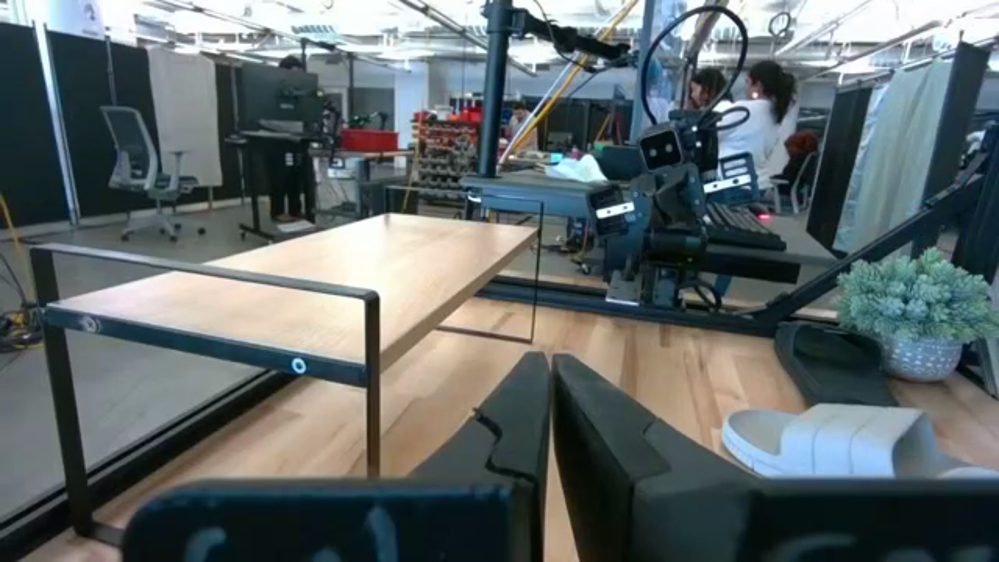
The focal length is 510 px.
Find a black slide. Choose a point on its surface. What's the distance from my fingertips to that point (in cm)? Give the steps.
Where the fingertips would meet: pixel (550, 375), depth ≈ 11.0 cm
Black slide: pixel (831, 358), depth ≈ 62.1 cm
Ahead = object depth - fingertip depth = 62.1 - 11.0 = 51.1 cm
Right of the fingertips ≈ 39.5 cm
Down from the fingertips ≈ 6.9 cm
Total distance = √(ahead² + right² + down²) = √(51.1² + 39.5² + 6.9²) = 65.0 cm
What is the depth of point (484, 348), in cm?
64.9
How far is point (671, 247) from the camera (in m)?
0.742
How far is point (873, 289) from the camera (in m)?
0.637
